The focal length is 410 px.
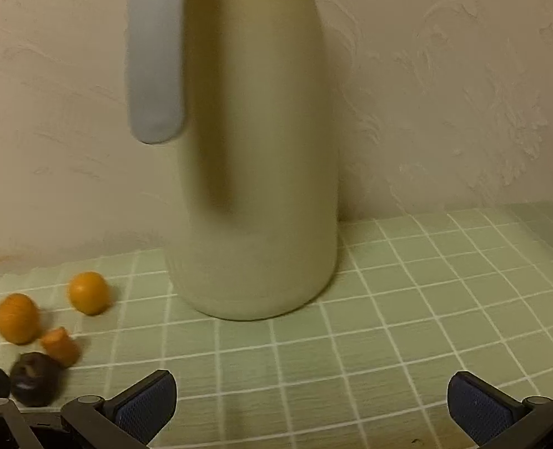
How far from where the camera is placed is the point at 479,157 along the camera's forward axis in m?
0.39

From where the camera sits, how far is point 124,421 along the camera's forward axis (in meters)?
0.09

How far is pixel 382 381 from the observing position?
22.4 centimetres

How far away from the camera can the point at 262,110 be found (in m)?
0.21

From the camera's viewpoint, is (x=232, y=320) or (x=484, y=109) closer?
(x=232, y=320)

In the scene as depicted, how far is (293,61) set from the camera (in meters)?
0.21

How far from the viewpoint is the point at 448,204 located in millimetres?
412

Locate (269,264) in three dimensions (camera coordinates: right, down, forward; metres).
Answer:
(-0.004, 0.025, 0.256)

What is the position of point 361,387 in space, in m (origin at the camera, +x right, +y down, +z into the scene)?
(0.048, 0.094, 0.222)

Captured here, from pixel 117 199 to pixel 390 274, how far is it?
253 mm

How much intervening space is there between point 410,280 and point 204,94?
205 millimetres

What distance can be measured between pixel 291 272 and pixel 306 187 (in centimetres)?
5.7

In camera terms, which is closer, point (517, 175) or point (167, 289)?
point (167, 289)

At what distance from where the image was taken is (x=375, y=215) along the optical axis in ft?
1.35

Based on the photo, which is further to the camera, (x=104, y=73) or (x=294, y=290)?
(x=104, y=73)

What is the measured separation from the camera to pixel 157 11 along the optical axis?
15.3 cm

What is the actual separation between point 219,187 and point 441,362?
0.17 metres

